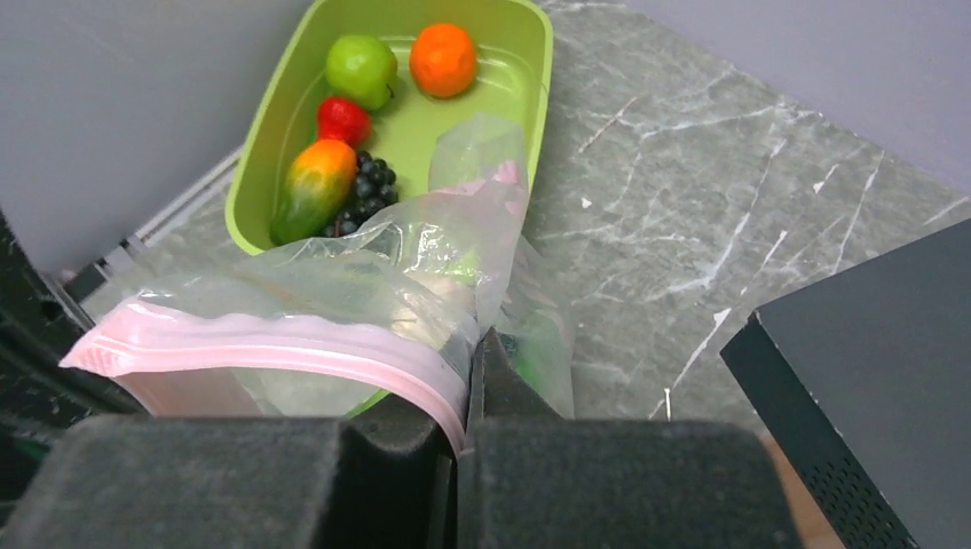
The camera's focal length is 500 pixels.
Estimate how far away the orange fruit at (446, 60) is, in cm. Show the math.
True size: about 7.5 cm
Opposite edges: (410, 60), (476, 60)
Size in the image = 476 - 410 = 66 px
Distance from the camera = focal length * true size / size in the image = 500 * 7.5 / 66 = 56.8 cm
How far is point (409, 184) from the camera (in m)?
0.55
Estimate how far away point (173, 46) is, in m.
0.49
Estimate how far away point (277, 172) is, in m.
0.52
